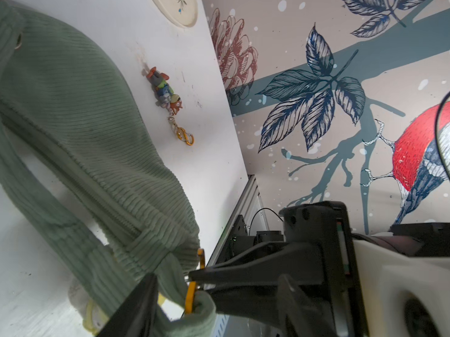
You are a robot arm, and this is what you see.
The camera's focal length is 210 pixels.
<question>Would the centre of the photo get closer to the sage-green ribbed bag located at (73, 121) if the sage-green ribbed bag located at (73, 121) were nudged slightly rightward?
[A] yes
[B] no</question>
<answer>[A]</answer>
<question>Suppose the photo is turned upside down. Does the orange clasp located at (191, 296) end up nearer the bottom than the colourful charm located at (165, 90)?
[A] no
[B] yes</question>
<answer>[A]</answer>
<question>If the orange clasp located at (191, 296) and the colourful charm located at (165, 90) were towed in a line straight toward the camera, would the orange clasp located at (191, 296) be in front?
[A] yes
[B] no</question>
<answer>[A]</answer>
